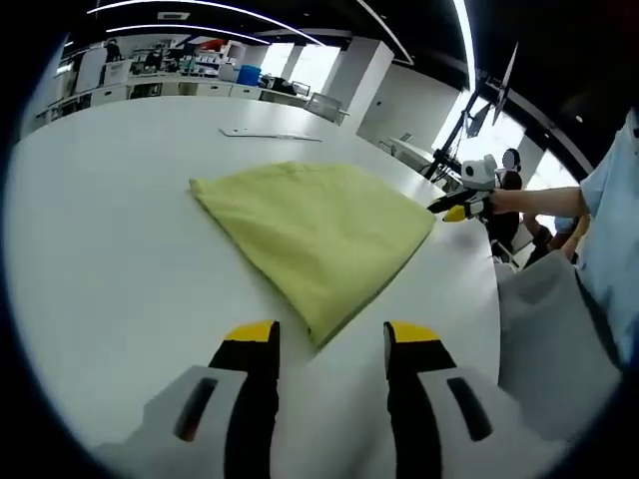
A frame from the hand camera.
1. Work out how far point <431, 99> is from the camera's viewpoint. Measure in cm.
approximately 369.7 cm
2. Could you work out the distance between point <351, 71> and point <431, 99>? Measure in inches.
approximately 76.2 in
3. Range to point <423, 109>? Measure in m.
approximately 3.887 m
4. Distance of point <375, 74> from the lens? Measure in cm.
approximately 343.3 cm
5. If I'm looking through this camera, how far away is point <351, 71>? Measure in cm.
approximately 338.7 cm
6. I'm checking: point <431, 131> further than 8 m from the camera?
no
